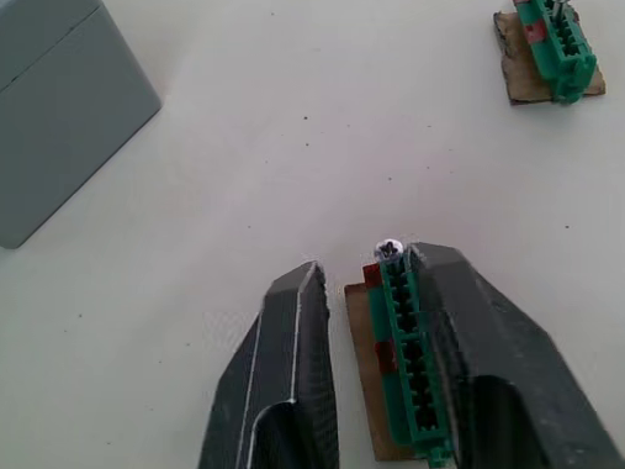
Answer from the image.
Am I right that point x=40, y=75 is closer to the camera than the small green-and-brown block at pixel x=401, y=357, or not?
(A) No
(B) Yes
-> A
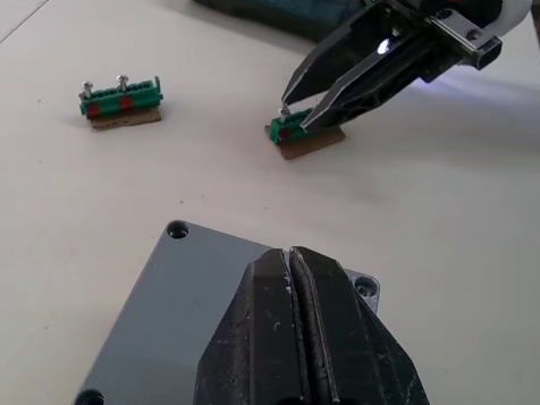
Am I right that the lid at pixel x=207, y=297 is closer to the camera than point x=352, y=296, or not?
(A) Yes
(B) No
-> B
